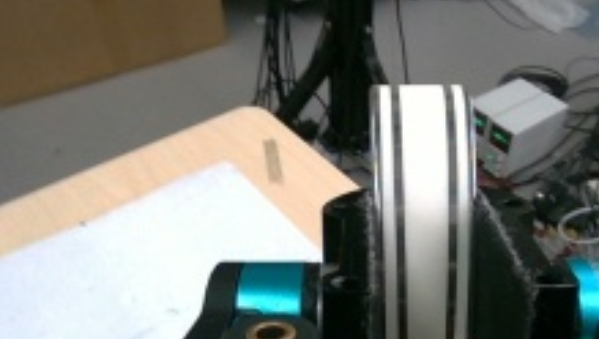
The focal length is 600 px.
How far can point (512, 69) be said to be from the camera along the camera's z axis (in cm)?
184.6

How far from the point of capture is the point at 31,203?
0.55 metres

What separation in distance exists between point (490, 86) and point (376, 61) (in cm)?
57.4

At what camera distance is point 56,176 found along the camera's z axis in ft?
5.22

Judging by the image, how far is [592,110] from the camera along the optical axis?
64.69 inches

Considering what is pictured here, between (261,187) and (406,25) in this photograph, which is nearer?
(261,187)

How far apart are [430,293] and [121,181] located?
50.9 centimetres

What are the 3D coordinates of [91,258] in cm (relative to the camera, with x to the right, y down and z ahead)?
(-15.8, 6.9, 46.9)

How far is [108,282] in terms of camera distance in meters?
0.45

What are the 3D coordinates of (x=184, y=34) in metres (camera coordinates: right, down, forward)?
(-0.363, -0.433, 2.007)

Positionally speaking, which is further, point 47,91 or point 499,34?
point 499,34

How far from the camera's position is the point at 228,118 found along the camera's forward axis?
0.63 metres

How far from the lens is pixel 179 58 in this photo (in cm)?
203.3

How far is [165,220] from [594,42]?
189.0 cm

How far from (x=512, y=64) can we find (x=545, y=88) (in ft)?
0.61

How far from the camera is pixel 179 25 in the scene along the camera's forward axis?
1.98 meters

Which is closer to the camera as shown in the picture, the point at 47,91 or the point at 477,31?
the point at 47,91

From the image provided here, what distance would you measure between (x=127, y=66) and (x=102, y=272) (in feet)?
5.30

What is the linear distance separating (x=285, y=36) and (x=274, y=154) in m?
0.66

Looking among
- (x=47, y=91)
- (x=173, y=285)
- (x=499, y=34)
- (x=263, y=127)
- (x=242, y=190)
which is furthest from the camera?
(x=499, y=34)

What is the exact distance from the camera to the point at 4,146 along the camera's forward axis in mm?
1701

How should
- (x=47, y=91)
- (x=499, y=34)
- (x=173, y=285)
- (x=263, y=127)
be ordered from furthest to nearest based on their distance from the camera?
1. (x=499, y=34)
2. (x=47, y=91)
3. (x=263, y=127)
4. (x=173, y=285)

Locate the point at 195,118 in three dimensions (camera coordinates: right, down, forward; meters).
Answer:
(-0.292, -0.142, 1.764)
